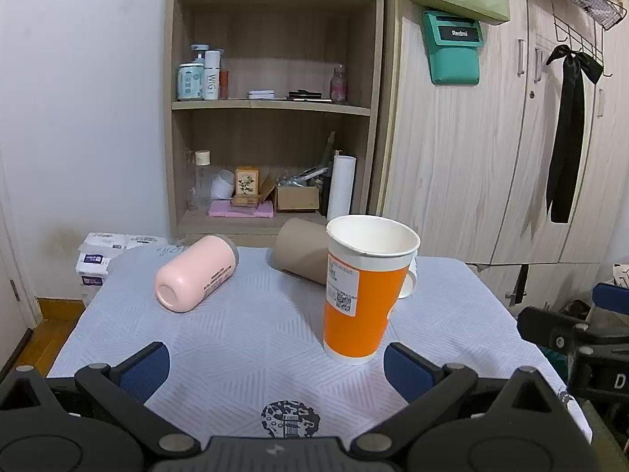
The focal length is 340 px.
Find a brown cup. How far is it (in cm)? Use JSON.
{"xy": [298, 257], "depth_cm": 44.2}
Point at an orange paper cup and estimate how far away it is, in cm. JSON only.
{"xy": [361, 295], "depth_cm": 27.7}
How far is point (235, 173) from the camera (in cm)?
95.8
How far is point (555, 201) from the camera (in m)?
0.639
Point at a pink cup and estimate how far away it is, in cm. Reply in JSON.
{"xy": [197, 273], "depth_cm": 37.8}
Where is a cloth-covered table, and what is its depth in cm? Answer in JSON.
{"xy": [251, 331], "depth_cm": 36.6}
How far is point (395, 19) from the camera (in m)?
0.544
